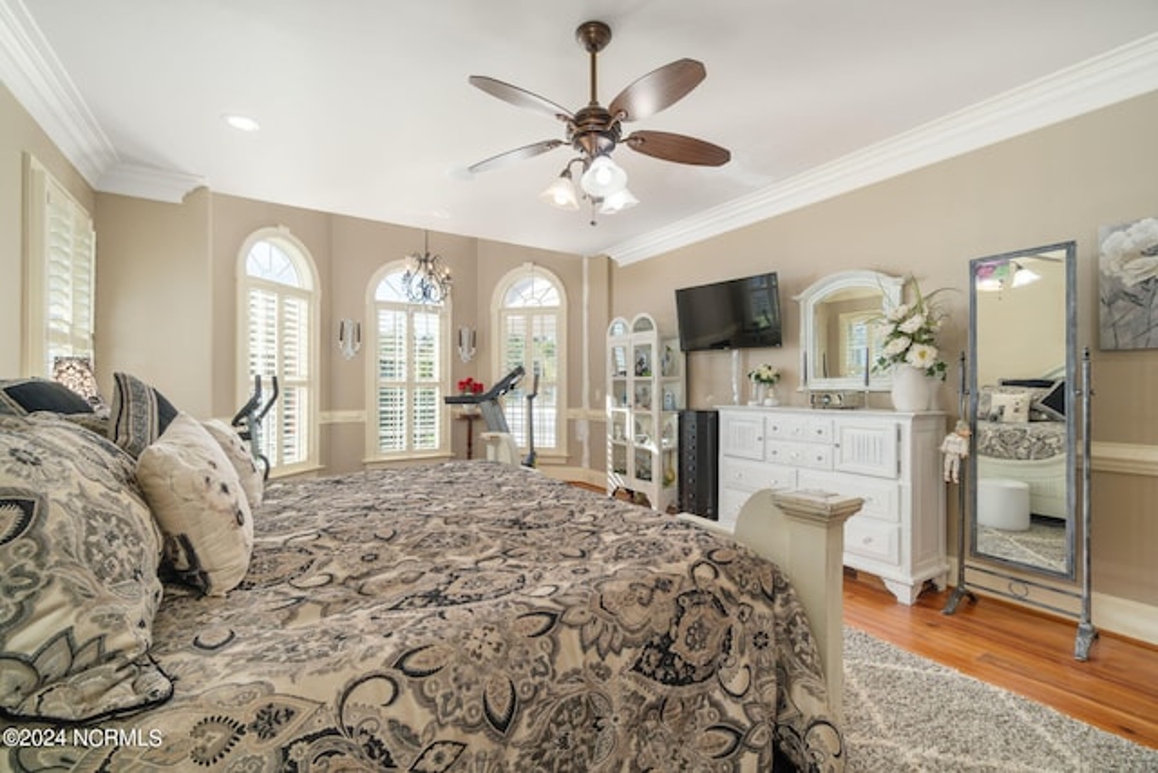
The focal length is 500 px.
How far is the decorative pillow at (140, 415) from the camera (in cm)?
140.6
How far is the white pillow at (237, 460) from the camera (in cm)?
175.1
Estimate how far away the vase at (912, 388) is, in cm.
296.1
